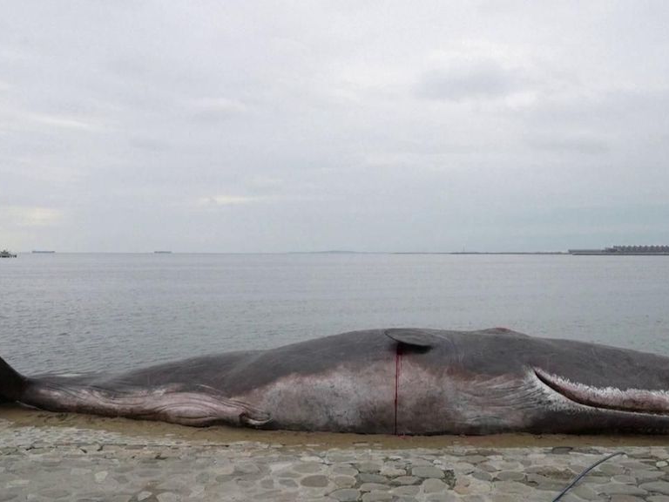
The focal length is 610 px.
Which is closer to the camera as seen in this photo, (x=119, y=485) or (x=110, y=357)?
(x=119, y=485)

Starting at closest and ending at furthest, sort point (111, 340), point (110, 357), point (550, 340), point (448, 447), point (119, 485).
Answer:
point (119, 485) < point (448, 447) < point (550, 340) < point (110, 357) < point (111, 340)

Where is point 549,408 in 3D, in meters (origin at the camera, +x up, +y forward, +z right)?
(-1.97, 7.54, 2.69)

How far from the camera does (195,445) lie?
24.0ft

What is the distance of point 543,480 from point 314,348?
3.61m

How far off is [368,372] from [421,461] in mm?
1547

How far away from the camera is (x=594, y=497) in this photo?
5390mm

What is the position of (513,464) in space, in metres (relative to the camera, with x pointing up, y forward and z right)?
(-2.24, 6.34, 1.88)

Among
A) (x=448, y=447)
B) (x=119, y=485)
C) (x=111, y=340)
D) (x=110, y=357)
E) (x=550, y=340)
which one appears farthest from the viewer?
(x=111, y=340)

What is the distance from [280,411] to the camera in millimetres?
7939

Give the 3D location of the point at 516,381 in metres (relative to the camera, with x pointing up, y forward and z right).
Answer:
(-1.65, 7.61, 2.30)

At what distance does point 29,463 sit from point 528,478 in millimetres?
5162

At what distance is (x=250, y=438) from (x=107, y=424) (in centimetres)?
217

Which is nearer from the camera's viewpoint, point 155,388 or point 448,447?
point 448,447

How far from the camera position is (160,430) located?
26.6 ft

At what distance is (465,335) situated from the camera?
8376 millimetres

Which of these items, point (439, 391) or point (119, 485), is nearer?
point (119, 485)

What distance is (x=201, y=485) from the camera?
5.78 meters

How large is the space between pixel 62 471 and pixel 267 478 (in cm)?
214

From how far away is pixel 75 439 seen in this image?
7610 millimetres

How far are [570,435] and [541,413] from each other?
1.50ft

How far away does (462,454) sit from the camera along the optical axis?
22.1 ft

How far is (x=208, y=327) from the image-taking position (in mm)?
31106
